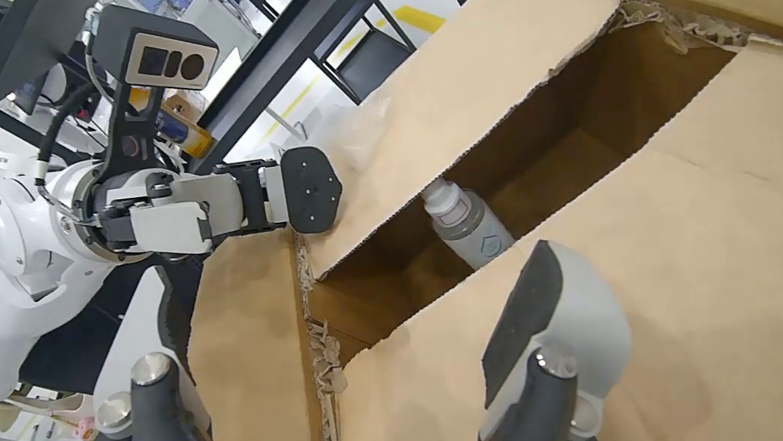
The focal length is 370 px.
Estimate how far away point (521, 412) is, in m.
0.069
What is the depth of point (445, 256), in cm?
33.6
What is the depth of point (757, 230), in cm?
9.5
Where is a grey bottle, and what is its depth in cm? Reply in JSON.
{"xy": [470, 222], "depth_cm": 24.3}
